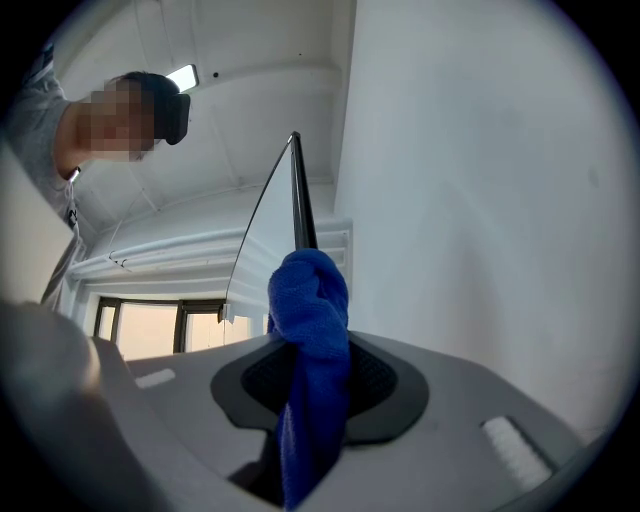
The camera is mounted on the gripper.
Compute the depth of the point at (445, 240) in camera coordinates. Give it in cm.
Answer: 33.2 centimeters
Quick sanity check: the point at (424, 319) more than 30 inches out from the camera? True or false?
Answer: false
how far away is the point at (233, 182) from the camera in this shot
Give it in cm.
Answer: 188.7 centimeters
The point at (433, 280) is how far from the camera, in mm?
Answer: 388 millimeters
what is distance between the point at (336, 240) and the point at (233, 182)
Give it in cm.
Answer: 179.5 centimeters
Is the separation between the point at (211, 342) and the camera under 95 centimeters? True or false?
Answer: false
